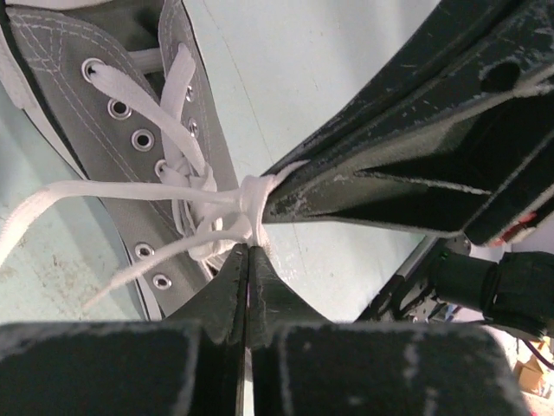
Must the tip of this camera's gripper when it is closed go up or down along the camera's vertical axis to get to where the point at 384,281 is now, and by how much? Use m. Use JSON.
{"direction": "down", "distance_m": 0.062}

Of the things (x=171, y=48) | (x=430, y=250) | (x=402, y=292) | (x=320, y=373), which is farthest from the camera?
(x=430, y=250)

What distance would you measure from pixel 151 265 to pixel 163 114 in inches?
2.59

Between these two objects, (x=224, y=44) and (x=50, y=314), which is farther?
(x=224, y=44)

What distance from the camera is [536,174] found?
123mm

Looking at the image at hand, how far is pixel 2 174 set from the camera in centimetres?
15.6

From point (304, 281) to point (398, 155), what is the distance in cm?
20.9

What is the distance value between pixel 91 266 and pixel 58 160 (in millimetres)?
57

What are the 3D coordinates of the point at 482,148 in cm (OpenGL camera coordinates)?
(7.1, 2.1, -13.3)

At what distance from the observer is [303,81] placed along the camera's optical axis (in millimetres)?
282

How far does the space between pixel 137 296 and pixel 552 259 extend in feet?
1.313

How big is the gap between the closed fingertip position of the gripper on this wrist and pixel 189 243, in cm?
2.4

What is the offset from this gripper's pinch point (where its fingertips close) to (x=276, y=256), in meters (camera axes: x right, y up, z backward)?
(0.011, -0.019, -0.138)

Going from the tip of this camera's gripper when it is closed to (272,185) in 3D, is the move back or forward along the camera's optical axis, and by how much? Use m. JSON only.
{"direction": "back", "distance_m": 0.024}

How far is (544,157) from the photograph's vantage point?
120mm

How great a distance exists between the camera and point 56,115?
0.140 metres

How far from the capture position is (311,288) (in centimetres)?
32.4

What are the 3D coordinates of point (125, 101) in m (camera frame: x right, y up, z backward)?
(-0.057, 0.040, -0.136)

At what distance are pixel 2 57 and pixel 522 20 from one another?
0.566ft

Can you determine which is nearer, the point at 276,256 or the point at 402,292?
the point at 276,256

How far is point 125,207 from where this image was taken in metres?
0.155

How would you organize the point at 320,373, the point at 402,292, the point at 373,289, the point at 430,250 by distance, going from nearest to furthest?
the point at 320,373, the point at 373,289, the point at 402,292, the point at 430,250

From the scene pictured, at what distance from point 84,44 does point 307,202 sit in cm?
10.1

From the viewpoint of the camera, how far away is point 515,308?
1.260 ft

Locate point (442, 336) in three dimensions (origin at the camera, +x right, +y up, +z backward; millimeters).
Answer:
(15, -12, -34)

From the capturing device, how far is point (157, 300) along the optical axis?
7.10 inches

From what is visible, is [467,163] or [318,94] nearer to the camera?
[467,163]
